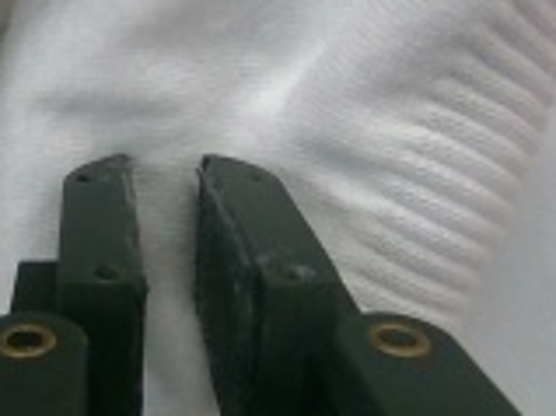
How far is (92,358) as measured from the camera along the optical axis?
0.239ft

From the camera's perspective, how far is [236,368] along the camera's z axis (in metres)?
0.079

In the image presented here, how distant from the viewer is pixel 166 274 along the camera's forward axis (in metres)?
0.103

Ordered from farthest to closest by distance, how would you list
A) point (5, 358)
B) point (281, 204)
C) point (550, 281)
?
point (550, 281) > point (281, 204) > point (5, 358)

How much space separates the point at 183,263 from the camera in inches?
4.07

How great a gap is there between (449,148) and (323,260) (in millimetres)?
34

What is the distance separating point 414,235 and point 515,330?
0.034m

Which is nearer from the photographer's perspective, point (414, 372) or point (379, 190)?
point (414, 372)

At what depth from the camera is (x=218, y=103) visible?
0.101 m

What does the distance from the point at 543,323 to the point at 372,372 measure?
0.071 meters

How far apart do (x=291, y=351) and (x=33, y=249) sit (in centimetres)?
4.6

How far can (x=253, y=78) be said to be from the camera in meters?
0.101

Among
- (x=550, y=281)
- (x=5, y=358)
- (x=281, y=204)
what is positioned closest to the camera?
(x=5, y=358)

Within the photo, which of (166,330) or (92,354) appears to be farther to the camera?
(166,330)

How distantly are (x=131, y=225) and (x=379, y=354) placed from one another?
30 mm

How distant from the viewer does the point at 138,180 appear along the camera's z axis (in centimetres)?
10.2

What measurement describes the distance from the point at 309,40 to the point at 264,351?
0.145ft

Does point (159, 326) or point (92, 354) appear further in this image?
point (159, 326)

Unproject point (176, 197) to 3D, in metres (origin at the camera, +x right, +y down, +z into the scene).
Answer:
(-0.014, -0.001, 0.103)

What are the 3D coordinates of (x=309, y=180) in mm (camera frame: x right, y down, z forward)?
(4, -4, 104)

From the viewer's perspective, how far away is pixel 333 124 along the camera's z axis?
0.102 metres

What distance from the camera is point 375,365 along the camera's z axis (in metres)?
0.068

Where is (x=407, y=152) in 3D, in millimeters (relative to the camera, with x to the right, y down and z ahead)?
(16, -7, 103)
